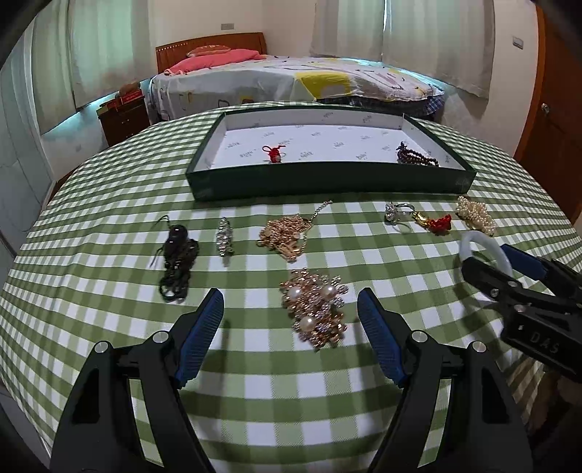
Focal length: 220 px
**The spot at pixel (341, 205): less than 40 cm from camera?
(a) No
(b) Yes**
(b) Yes

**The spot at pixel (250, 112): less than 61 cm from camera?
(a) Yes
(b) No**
(a) Yes

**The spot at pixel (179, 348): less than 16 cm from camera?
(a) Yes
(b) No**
(a) Yes

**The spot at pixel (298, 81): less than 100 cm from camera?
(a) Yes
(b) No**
(a) Yes

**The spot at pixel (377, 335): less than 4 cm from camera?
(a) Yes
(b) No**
(b) No

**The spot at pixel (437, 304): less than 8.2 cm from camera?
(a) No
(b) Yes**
(a) No

